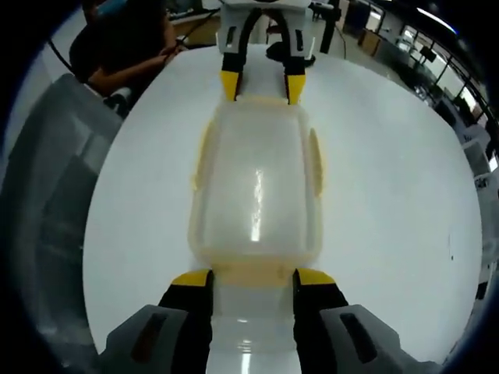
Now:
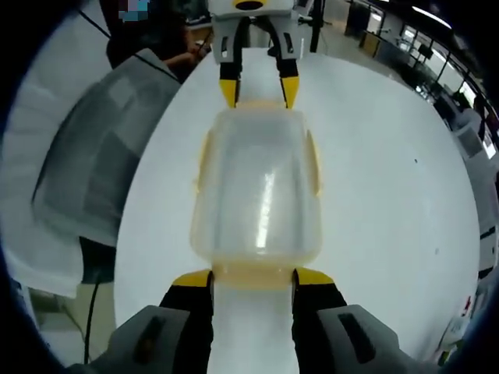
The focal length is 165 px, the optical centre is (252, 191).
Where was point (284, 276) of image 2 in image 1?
moved
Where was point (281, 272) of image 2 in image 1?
moved
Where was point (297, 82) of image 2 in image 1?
moved
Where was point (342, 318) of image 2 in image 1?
on the gripper
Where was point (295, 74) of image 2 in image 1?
moved
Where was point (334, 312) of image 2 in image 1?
on the gripper
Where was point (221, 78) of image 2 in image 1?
moved
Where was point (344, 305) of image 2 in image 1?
on the gripper
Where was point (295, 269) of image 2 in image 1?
on the gripper
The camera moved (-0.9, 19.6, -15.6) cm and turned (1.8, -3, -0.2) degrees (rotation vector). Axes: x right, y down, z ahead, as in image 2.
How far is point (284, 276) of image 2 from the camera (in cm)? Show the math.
In image 1: it moved, so can't triangulate
Estimated depth ≈ 10.8 cm
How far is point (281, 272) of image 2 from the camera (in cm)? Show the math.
In image 1: it moved, so can't triangulate
Estimated depth ≈ 10.9 cm
